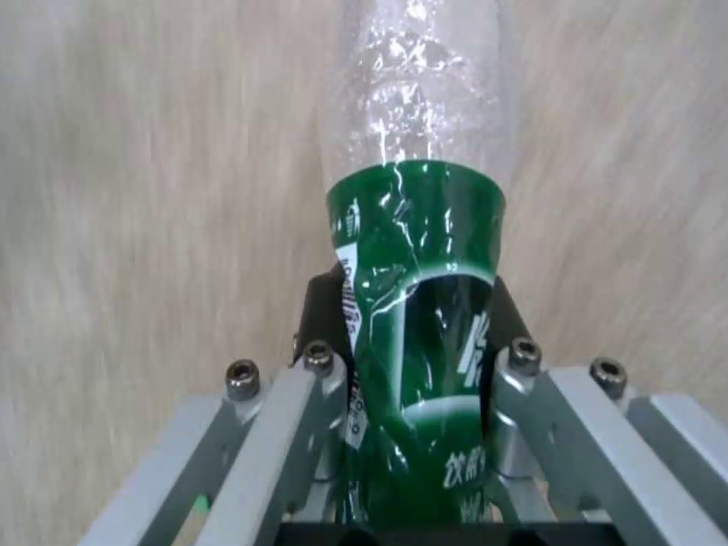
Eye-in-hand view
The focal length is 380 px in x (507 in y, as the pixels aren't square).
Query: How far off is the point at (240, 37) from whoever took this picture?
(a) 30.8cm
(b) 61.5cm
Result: a
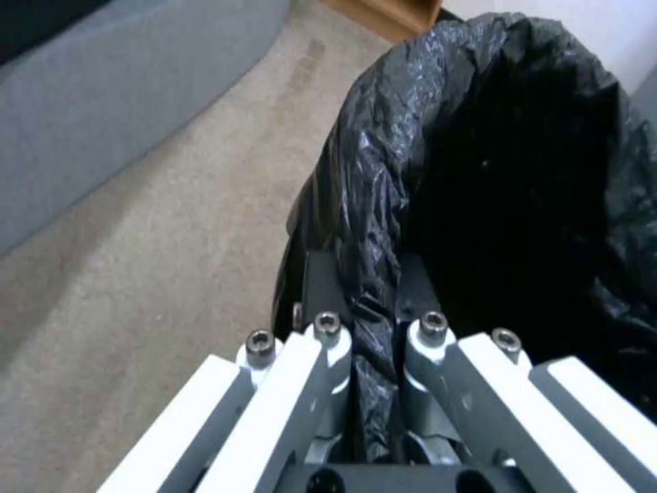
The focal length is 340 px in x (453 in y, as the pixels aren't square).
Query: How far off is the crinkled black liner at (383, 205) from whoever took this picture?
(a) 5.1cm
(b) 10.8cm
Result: b
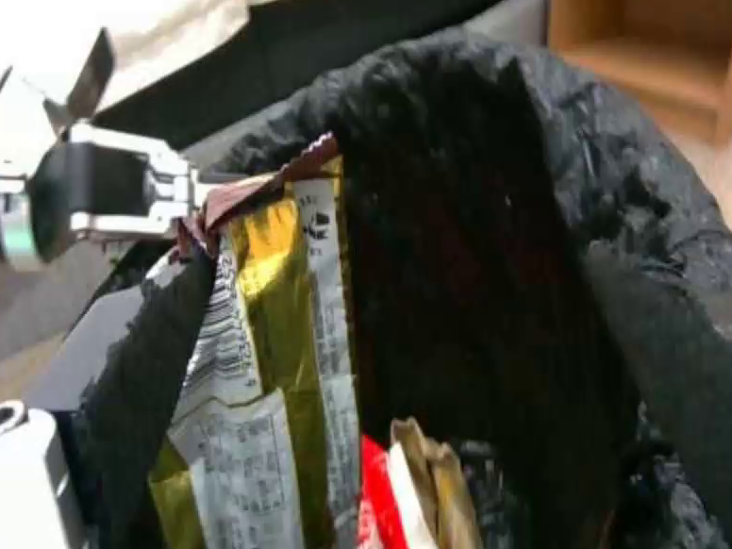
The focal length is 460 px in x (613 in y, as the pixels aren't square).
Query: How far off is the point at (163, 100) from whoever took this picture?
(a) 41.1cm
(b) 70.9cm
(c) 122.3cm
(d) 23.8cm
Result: b
